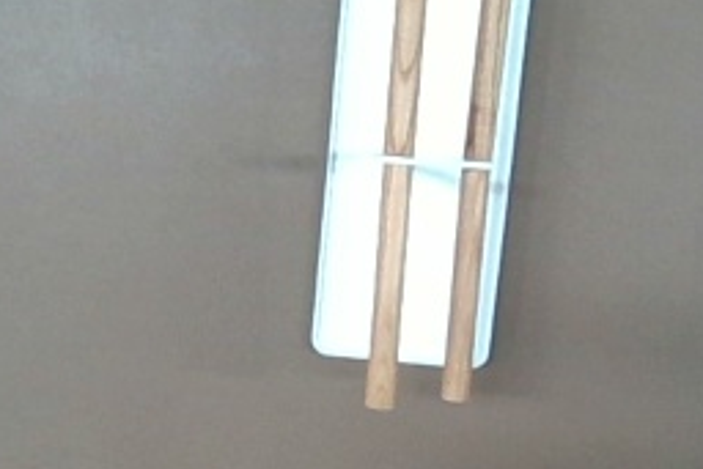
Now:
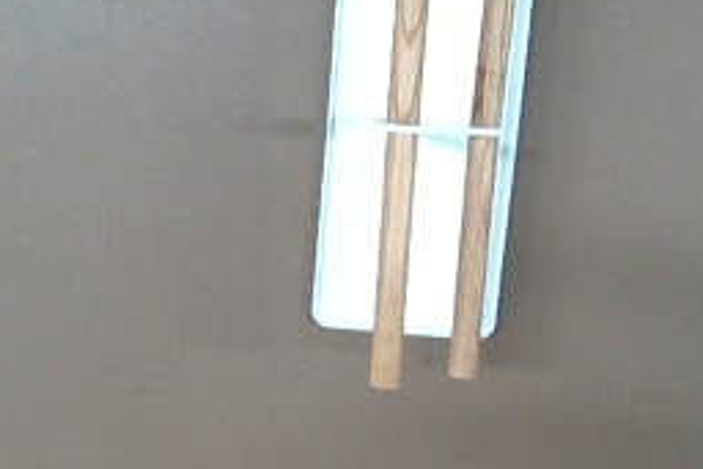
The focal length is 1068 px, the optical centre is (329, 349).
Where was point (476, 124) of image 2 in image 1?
[469, 158]
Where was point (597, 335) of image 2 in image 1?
[587, 365]
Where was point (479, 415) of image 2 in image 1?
[472, 442]
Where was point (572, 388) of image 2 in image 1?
[563, 416]
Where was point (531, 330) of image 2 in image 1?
[522, 359]
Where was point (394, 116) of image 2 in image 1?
[390, 148]
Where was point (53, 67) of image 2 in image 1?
[67, 103]
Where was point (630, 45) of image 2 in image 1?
[617, 87]
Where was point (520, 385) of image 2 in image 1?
[513, 413]
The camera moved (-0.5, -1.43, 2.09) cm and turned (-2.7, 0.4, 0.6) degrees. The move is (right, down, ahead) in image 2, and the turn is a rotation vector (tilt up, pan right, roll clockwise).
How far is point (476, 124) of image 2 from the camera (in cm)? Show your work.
Same point in image 1: (469, 158)
Lens distortion: small
Corrected for the turn = (469, 158) rotated by (2.7, -0.4, -0.6) degrees = (460, 104)
Disparity in y = 104 − 124 = -20 px
Pixels from centre = 104 − 349 = -245 px
Depth = (focal length × move down − pixels from centre × move ahead) / disparity = (1068 × (-1.43) − (-245) × 2.09) / (-20) = (-1527.24 − (-512.05)) / (-20) = -1015.19 / (-20) = 50.8 cm
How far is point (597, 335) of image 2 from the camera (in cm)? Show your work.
Same point in image 1: (587, 365)
Lens distortion: small
Corrected for the turn = (587, 365) rotated by (2.7, -0.4, -0.6) degrees = (579, 312)
Disparity in y = 312 − 335 = -23 px
Pixels from centre = 312 − 349 = -37 px
Depth = (focal length × move down − pixels from centre × move ahead) / disparity = (1068 × (-1.43) − (-37) × 2.09) / (-23) = (-1527.24 − (-77.33)) / (-23) = -1449.91 / (-23) = 63.0 cm
